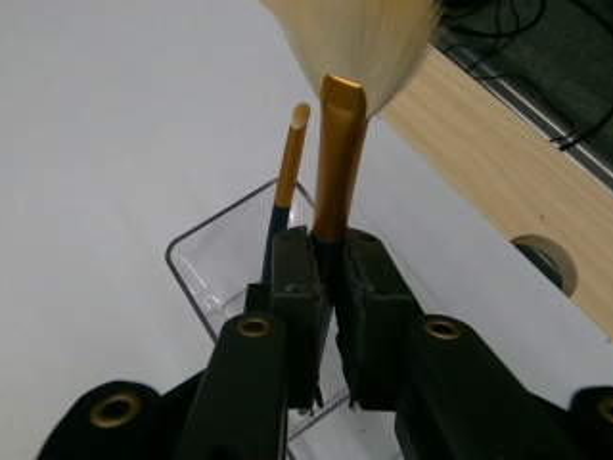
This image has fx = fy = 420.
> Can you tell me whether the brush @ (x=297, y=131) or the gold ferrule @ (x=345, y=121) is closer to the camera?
gold ferrule
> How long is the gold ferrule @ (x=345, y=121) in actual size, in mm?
36
